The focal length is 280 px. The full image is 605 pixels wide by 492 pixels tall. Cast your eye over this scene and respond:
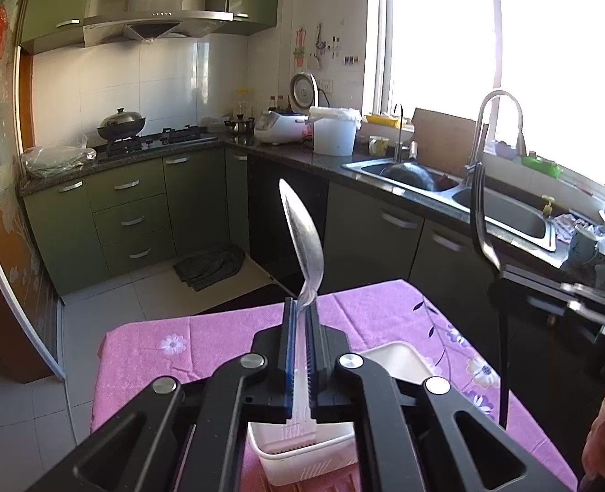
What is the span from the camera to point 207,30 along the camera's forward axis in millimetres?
1409

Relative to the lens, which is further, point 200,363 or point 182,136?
point 182,136

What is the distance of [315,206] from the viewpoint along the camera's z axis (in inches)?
44.01

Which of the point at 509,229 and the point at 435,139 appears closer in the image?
the point at 509,229

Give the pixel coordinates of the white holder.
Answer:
(301, 448)

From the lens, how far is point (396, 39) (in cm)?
120.1

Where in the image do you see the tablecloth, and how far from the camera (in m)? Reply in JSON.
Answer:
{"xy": [210, 349], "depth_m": 0.383}

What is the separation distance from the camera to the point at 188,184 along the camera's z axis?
1542mm

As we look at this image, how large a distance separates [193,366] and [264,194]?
1.14 m

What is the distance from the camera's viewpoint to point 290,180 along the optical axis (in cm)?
119.5

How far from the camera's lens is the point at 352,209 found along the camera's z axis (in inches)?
37.98

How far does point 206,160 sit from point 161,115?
2.090 ft

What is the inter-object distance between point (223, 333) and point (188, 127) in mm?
1721

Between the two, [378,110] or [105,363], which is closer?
[105,363]

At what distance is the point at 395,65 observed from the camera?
128.1cm

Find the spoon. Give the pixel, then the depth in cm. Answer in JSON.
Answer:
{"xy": [303, 241], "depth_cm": 13.5}

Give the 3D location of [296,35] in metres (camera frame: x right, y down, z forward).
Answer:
(-0.034, -1.455, 1.518)

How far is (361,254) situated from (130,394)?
0.86m

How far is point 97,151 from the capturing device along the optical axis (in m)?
1.36

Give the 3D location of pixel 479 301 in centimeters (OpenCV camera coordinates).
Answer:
(50.7, 16.1, 67.1)
